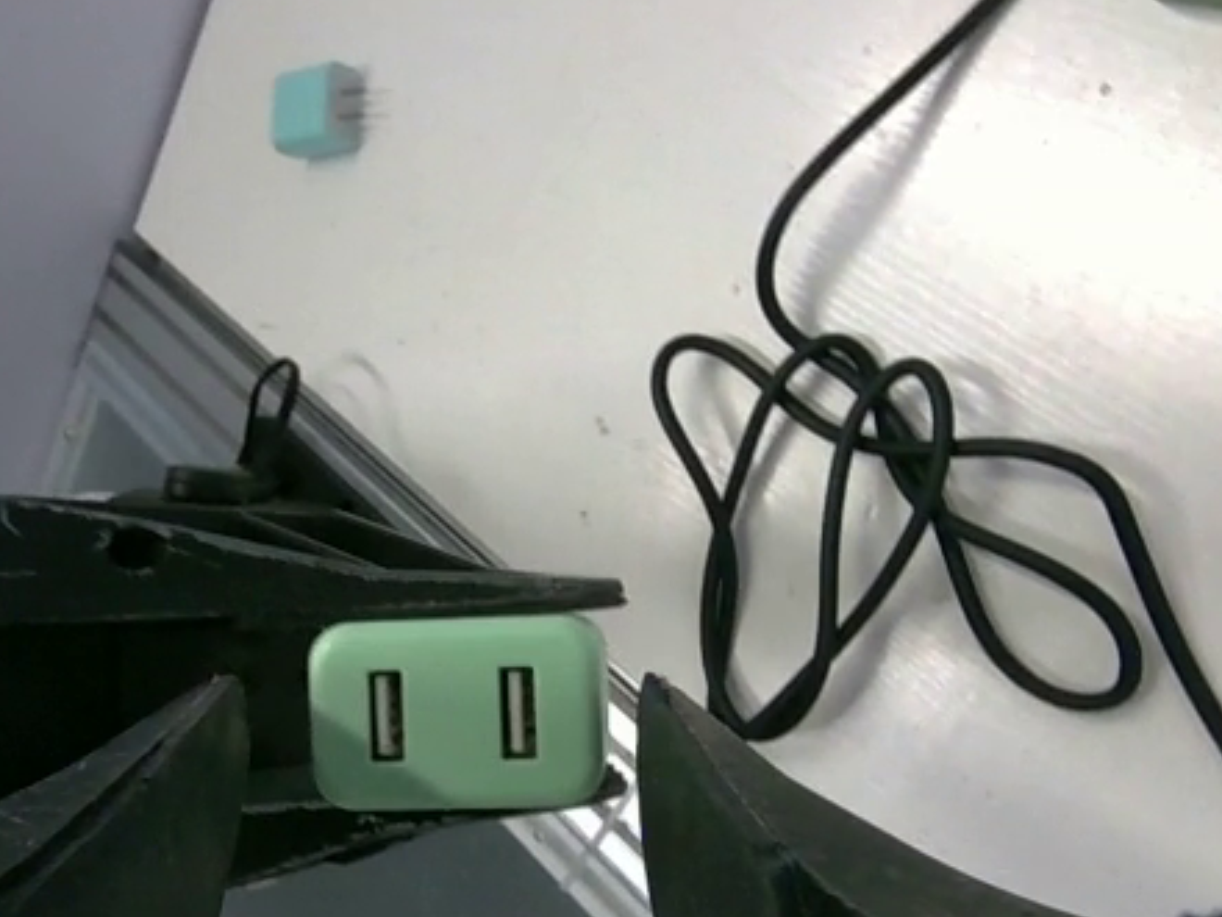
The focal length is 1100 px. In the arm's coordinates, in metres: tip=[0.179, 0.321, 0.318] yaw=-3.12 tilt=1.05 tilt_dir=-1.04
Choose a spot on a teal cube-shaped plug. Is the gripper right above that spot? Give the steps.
Teal cube-shaped plug: at (437, 715)
Spot straight below the gripper: (436, 707)
Gap right in the picture ≈ 0.000 m
Gap up in the picture ≈ -0.001 m
Picture right, in the arm's axes = (cos(yaw), sin(yaw)) = (cos(-3.12), sin(-3.12)) = (-1.000, -0.022)
Picture up, in the arm's axes = (-sin(yaw), cos(yaw)) = (0.022, -1.000)
Move = gap right × picture right + gap up × picture up = 0.000 × (-1.000, -0.022) + (-0.001) × (0.022, -1.000) = (0.000, 0.001) m
New position = tip + move = (0.179, 0.321) + (0.000, 0.001) = (0.179, 0.322) m
Length of the move = √(0.000² + 0.001²) = 0.001 m
Lined up (within 0.02 m)? 0.001 < 0.02, so yes
